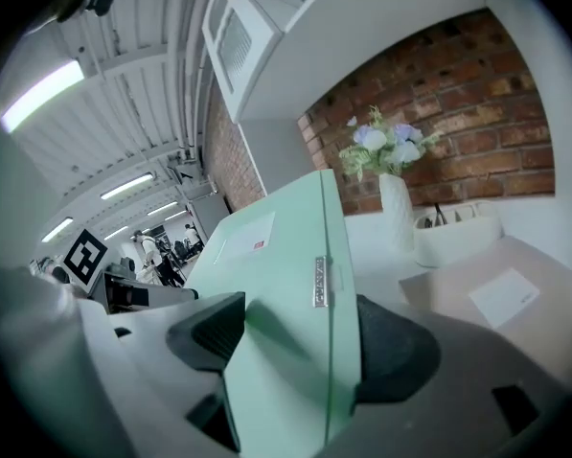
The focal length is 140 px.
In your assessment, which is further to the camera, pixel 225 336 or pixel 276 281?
pixel 276 281

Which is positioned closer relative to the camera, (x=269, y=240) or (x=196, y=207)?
(x=269, y=240)

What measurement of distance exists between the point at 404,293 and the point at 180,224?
5.780m

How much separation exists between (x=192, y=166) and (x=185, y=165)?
0.531 feet

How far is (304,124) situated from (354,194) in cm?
37.8

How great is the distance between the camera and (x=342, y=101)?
0.369 metres

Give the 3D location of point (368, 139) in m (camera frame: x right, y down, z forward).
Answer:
(0.145, -0.161, 0.209)

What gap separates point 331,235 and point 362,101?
503 mm

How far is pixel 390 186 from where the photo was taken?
262mm

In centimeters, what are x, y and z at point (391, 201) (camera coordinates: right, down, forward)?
(23.3, -6.0, 27.1)

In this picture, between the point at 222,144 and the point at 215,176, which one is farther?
the point at 215,176

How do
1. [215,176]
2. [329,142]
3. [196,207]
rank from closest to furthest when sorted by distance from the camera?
1. [329,142]
2. [196,207]
3. [215,176]

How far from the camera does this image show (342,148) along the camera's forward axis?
1.527ft

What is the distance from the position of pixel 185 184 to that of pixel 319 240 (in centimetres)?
426.1

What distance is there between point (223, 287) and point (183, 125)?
258.5 cm

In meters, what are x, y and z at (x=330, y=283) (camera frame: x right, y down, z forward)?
(0.026, 0.033, 0.082)

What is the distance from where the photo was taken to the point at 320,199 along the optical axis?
4.89 inches

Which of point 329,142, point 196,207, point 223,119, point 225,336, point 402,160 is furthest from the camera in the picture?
point 196,207

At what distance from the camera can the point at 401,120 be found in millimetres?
269

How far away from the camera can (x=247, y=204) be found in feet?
5.213

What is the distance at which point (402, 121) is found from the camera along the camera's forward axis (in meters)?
0.268

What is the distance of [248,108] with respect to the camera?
335 millimetres

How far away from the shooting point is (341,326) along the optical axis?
0.062 meters
